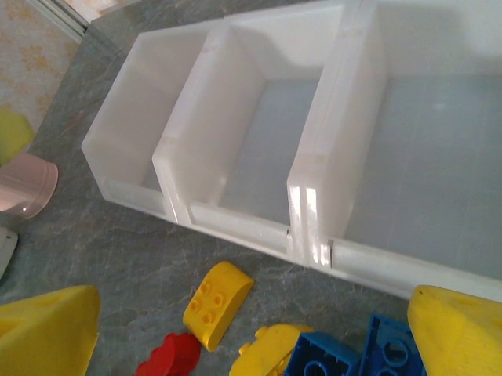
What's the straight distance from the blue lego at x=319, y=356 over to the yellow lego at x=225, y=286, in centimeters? Best guess: 9.0cm.
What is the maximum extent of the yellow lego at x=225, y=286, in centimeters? Best guess, 6.0cm.
